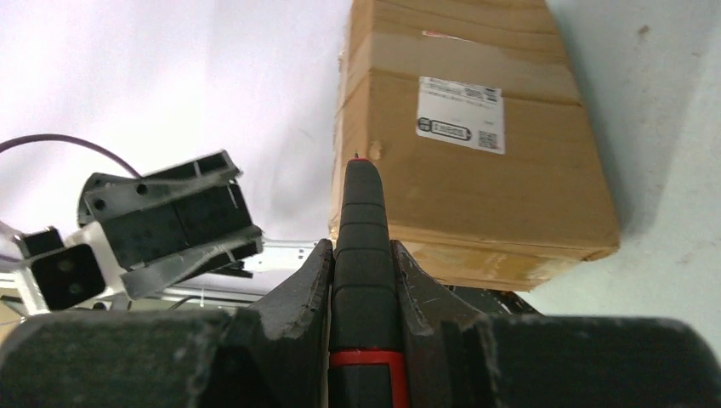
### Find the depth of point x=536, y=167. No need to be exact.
29 centimetres.

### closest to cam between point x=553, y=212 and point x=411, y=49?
Point x=553, y=212.

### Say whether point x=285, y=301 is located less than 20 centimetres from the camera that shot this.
Yep.

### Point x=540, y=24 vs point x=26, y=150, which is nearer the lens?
Point x=540, y=24.

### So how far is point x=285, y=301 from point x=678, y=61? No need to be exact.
34 centimetres.

